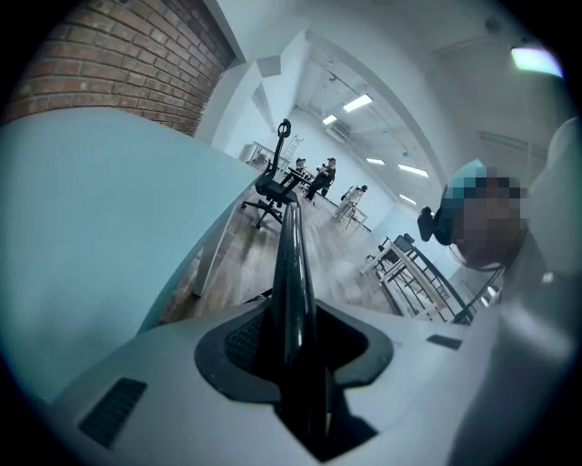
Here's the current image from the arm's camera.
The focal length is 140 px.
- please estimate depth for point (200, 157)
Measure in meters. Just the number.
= 0.26
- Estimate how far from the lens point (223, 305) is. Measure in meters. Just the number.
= 0.73
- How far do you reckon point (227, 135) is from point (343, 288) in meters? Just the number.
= 2.30
